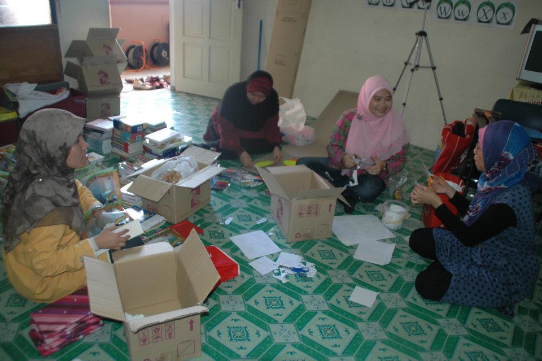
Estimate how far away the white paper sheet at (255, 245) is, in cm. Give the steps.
Endpoints: (230, 238), (280, 250)
True span ≈ 33.0 cm
Apparent span = √((280 − 230)² + (250 − 238)²) = 51 px
Focal length ≈ 400 px
Distance = focal length × true span / apparent span = 400 × 33.0 / 51 = 258.8 cm
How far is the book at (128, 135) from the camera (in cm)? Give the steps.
Endpoints: (112, 135), (144, 137)
True span ≈ 27.3 cm
Apparent span = √((144 − 112)² + (137 − 135)²) = 32 px
Distance = focal length × true span / apparent span = 400 × 27.3 / 32 = 341.2 cm
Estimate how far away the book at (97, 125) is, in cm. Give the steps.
Endpoints: (85, 123), (113, 127)
True span ≈ 24.9 cm
Apparent span = √((113 − 85)² + (127 − 123)²) = 28 px
Distance = focal length × true span / apparent span = 400 × 24.9 / 28 = 355.7 cm
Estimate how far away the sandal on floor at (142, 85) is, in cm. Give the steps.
Endpoints: (132, 85), (152, 86)
True span ≈ 28.4 cm
Apparent span = √((152 − 132)² + (86 − 85)²) = 20 px
Distance = focal length × true span / apparent span = 400 × 28.4 / 20 = 568.0 cm
